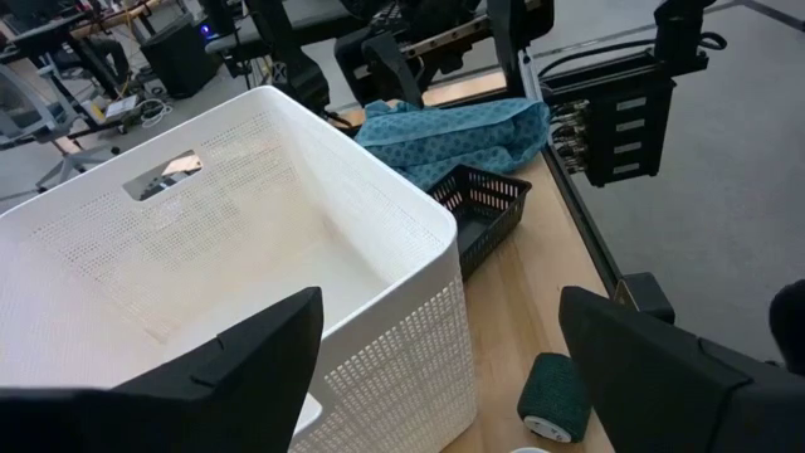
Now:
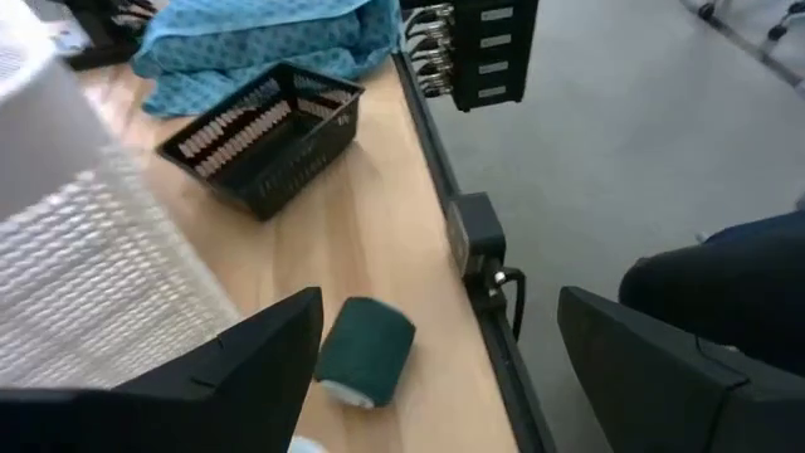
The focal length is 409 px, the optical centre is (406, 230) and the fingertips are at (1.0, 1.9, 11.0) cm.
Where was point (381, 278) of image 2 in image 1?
[557, 337]
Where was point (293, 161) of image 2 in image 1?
[480, 244]
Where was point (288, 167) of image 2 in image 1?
[477, 249]
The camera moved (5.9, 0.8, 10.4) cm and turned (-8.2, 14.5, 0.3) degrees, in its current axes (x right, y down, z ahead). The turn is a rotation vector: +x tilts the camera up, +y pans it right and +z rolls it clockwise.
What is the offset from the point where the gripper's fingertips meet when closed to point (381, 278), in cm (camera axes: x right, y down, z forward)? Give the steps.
In image 1: (557, 337)
Lens distortion: small
Without the rotation = (557, 337) rotated by (8.2, -14.5, -0.3) degrees = (445, 271)
Shift in x = 445 - 381 = 64 px
Pixels from centre = 445 - 406 = 39 px
Depth = (focal length * move right - pixels from centre * move ahead) / shift = (409 * 5.9 - 39 * 10.4) / 64 = (2413.1 - 405.6) / 64 = 2007.5 / 64 = 31.4 cm
Right of the camera = (x - centre x) * depth / focal length = (381 - 406) * 31.4 / 409 = -1.9 cm
Down from the camera = (y - centre y) * depth / focal length = (278 - 230) * 31.4 / 409 = 3.7 cm
Offset = (right, down, depth) - fingertips = (-1.9, 3.7, 31.4) - (1.0, 1.9, 11.0) = (-2.9, 1.8, 20.4) cm
Would closing now pinch that exact spot? no
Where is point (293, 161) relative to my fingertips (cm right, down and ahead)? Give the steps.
In image 1: (480, 244)
Lens distortion: small
Without the rotation = (480, 244) rotated by (8.2, -14.5, -0.3) degrees = (376, 185)
Shift in x = 376 - 293 = 83 px
Pixels from centre = 376 - 406 = -30 px
Depth = (focal length * move right - pixels from centre * move ahead) / shift = (409 * 5.9 - (-30) * 10.4) / 83 = (2413.1 - (-312)) / 83 = 2725.1 / 83 = 32.8 cm
Right of the camera = (x - centre x) * depth / focal length = (293 - 406) * 32.8 / 409 = -9.1 cm
Down from the camera = (y - centre y) * depth / focal length = (161 - 230) * 32.8 / 409 = -5.5 cm
Offset = (right, down, depth) - fingertips = (-9.1, -5.5, 32.8) - (1.0, 1.9, 11.0) = (-10.1, -7.4, 21.8) cm
Would closing now pinch that exact spot? no
